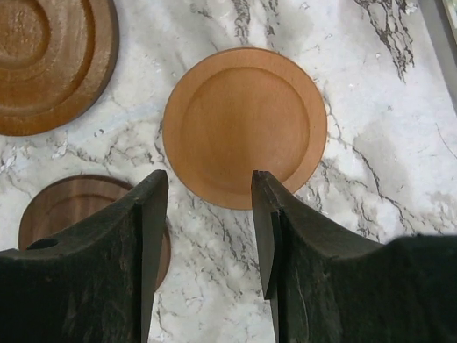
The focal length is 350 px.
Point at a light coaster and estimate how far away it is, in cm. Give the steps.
Location: (244, 126)
Endpoints: (166, 156), (322, 98)
Span in pixels = √((322 - 166)² + (156 - 98)²) = 166 px
True span ≈ 9.0 cm
Distance from the camera = focal length · true span / span in pixels = 350 · 9.0 / 166 = 19.0 cm
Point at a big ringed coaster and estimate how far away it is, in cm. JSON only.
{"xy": [17, 27], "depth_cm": 17.6}
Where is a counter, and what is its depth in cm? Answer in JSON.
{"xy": [364, 141], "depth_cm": 19.6}
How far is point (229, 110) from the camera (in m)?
0.19
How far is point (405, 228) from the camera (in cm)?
20.8
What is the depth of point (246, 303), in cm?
21.7
